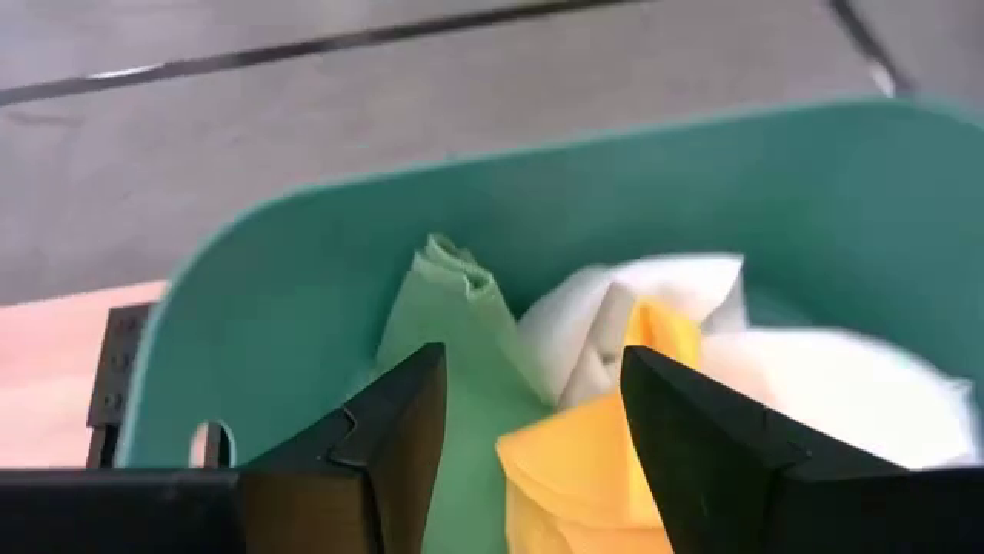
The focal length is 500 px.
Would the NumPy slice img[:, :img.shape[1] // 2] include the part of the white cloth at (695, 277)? no
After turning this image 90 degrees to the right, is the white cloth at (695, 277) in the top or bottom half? bottom
